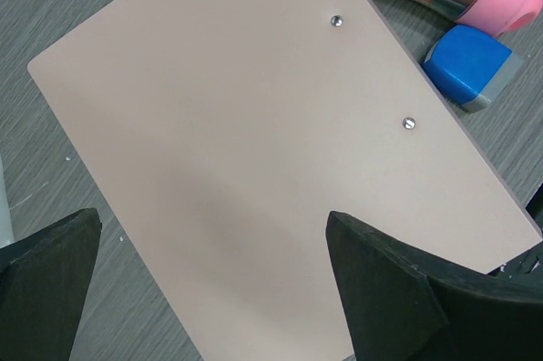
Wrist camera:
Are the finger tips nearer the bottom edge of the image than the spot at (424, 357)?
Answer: No.
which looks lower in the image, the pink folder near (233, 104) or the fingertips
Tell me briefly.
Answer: In the image, the fingertips appear lower than the pink folder near (233, 104).
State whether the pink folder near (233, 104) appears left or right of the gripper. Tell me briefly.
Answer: Hmm, right.
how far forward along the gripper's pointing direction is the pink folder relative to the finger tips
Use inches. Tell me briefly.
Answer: Still 5.5 inches.
